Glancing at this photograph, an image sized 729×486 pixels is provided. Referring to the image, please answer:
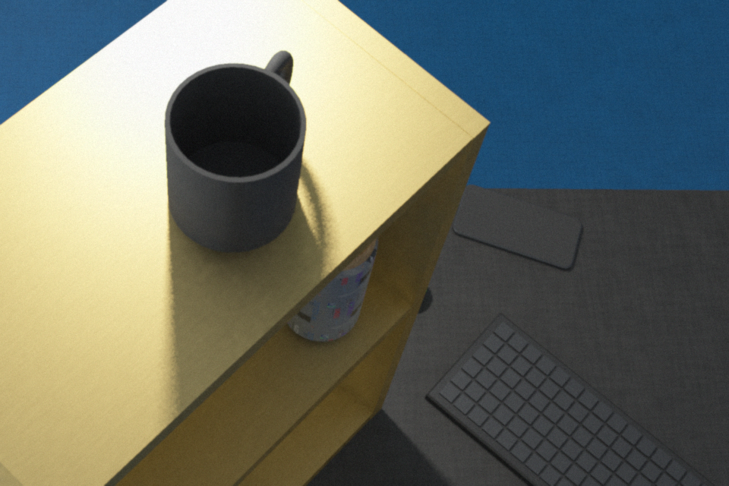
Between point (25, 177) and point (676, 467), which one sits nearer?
point (25, 177)

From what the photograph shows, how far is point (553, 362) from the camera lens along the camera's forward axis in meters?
1.318

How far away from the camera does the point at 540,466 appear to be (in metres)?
1.262

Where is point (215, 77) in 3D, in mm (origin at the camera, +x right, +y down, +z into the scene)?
(-86, -95, 710)

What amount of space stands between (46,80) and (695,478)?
65.95 inches

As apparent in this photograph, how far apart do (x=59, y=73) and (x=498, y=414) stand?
153.9 centimetres

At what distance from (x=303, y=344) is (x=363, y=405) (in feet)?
0.917

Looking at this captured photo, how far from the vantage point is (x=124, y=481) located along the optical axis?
0.937 m

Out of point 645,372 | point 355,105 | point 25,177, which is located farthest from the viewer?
point 645,372

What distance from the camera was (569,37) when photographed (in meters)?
2.713

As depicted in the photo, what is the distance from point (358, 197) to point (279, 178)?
0.324 ft

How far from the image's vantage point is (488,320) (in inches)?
53.16

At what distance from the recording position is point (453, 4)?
8.917 ft

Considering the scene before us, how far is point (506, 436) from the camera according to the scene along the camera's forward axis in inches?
50.10

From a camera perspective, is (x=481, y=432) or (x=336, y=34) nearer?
(x=336, y=34)

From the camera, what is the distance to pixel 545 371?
131.2 centimetres

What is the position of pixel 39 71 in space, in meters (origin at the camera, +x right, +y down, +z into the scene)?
(-0.662, -0.348, 2.509)

